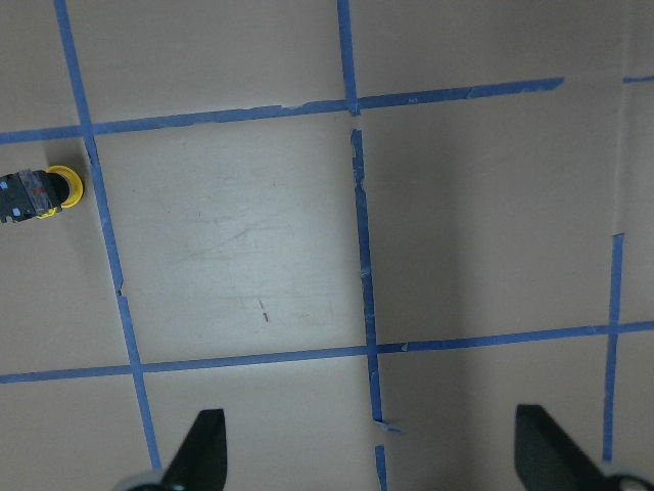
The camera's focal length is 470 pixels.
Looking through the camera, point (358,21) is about 40.4 centimeters away.
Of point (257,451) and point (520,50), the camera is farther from point (257,451).
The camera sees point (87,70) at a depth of 41.4 centimeters.
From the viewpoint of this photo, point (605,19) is 40.3 centimeters away.
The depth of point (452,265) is 45.8 centimeters.
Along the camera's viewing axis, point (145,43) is 40.9 centimeters out.
